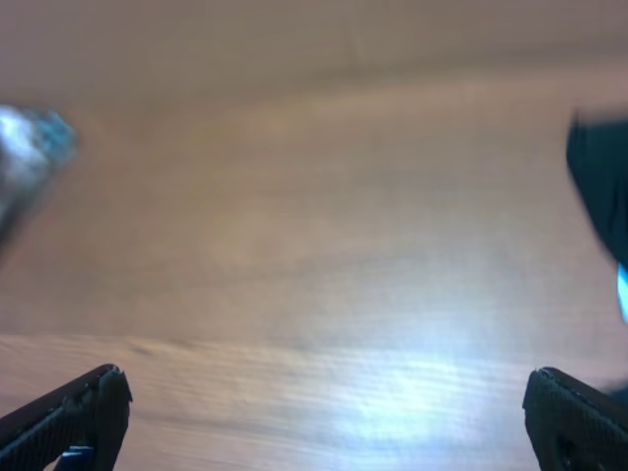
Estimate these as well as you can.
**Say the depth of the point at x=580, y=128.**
46.6 cm

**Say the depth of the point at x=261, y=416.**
42.3 cm

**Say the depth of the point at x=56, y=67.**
62.4 cm

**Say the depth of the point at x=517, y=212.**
44.8 cm

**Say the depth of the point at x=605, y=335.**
37.7 cm

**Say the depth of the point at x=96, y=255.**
56.5 cm

